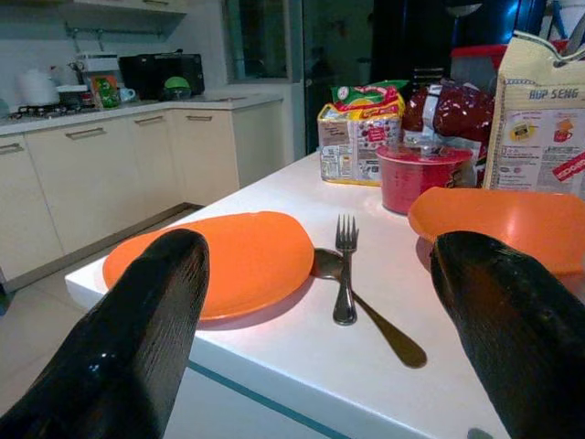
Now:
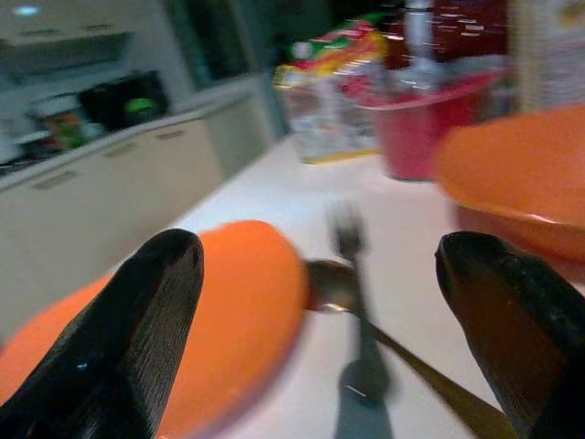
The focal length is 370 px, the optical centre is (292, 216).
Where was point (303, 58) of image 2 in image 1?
[340, 100]
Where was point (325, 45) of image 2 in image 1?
[360, 93]
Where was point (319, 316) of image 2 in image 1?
[319, 280]
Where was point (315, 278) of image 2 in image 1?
[318, 258]
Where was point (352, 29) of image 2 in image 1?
[383, 88]
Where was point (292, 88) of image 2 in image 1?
[327, 121]
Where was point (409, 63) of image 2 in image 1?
[418, 128]
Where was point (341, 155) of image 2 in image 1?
[351, 180]
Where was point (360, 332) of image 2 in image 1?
[342, 292]
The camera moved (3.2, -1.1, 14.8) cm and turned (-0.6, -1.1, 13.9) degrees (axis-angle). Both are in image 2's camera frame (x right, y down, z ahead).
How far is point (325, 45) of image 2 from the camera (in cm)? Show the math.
Same point in image 1: (360, 93)
Lens distortion: small
Without the rotation = (360, 93) rotated by (0.6, 1.1, -13.9) degrees = (335, 75)
Disparity in y = 75 − 45 = 30 px
Pixels from centre = 75 − 216 = -141 px
Depth = (focal length × move down − pixels from centre × move ahead) ÷ disparity = (370 × (-1.1) − (-141) × 14.8) ÷ 30 = (-407 − (-2086.8)) ÷ 30 = 1679.8 ÷ 30 = 56.0 cm
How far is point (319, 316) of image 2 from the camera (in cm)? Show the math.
Same point in image 1: (319, 280)
Lens distortion: small
Without the rotation = (319, 280) rotated by (0.6, 1.1, -13.9) degrees = (340, 267)
Disparity in y = 267 − 316 = -49 px
Pixels from centre = 267 − 216 = 51 px
Depth = (focal length × move down − pixels from centre × move ahead) ÷ disparity = (370 × (-1.1) − 51 × 14.8) ÷ (-49) = (-407 − 754.8) ÷ (-49) = -1161.8 ÷ (-49) = 23.7 cm
